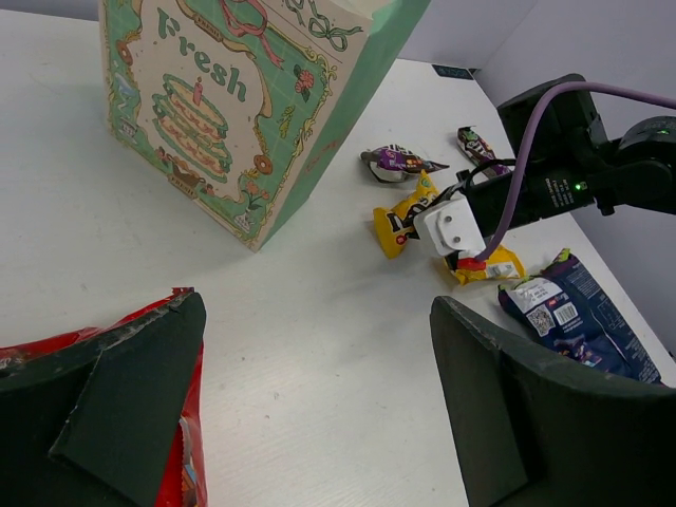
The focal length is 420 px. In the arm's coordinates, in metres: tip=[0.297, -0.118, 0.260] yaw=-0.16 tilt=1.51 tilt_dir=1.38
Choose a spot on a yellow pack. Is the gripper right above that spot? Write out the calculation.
Yellow pack: pixel (393, 222)
Spot straight below the gripper: (199, 436)
Error right in the picture ≈ 0.178 m
Error up in the picture ≈ 0.255 m
Picture right, in the arm's axes = (cos(yaw), sin(yaw)) = (cos(-0.16), sin(-0.16)) = (0.987, -0.159)
Picture up, in the arm's axes = (-sin(yaw), cos(yaw)) = (0.159, 0.987)
Move = error right · picture right + error up · picture up = 0.178 · (0.987, -0.159) + 0.255 · (0.159, 0.987) = (0.216, 0.223) m
Target = tip + move = (0.297, -0.118) + (0.216, 0.223) = (0.513, 0.105) m
Distance to move = √(0.216² + 0.223²) = 0.310 m
Lined up (within 0.02 m)? 0.310 ≥ 0.02, so no
